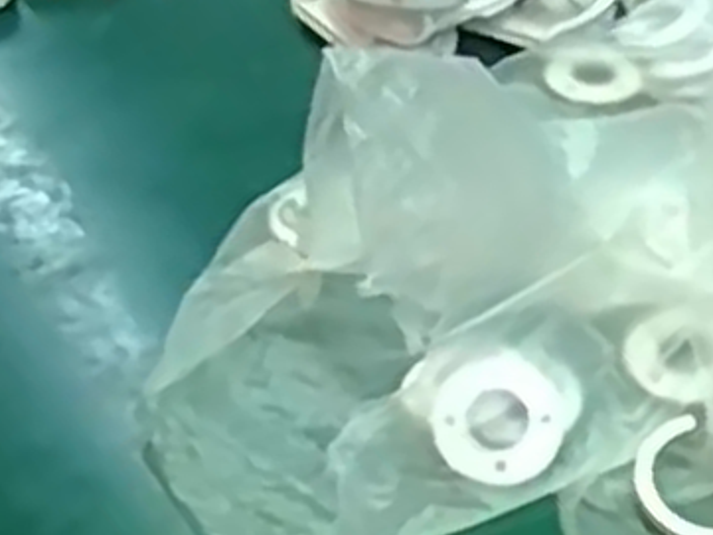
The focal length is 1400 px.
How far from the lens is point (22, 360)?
1.730 feet

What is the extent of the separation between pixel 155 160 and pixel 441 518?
0.24m

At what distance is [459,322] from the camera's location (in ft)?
1.56

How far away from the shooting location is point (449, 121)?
46.5 cm

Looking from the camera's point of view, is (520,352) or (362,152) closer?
(362,152)

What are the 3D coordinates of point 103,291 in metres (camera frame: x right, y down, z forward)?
(-0.100, 0.010, 0.558)

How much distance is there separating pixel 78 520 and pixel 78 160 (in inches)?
8.43

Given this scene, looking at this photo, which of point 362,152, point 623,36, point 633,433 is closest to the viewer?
point 362,152

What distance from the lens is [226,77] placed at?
67.6 centimetres

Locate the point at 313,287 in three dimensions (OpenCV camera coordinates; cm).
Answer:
(-1.7, 0.8, 53.9)

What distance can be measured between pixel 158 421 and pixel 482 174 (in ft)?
0.46

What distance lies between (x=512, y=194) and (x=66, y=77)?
11.61 inches

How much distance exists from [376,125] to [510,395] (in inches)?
4.21

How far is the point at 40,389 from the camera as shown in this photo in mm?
513

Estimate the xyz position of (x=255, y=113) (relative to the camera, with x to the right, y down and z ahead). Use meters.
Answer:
(-0.046, -0.070, 0.645)

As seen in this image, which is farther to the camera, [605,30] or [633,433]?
[605,30]

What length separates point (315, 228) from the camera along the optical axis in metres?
0.53

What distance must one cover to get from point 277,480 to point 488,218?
11.4 cm

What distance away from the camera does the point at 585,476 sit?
0.46 meters

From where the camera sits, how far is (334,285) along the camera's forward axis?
542 mm

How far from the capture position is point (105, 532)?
0.46 metres

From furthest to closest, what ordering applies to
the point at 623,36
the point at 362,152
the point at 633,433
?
1. the point at 623,36
2. the point at 633,433
3. the point at 362,152
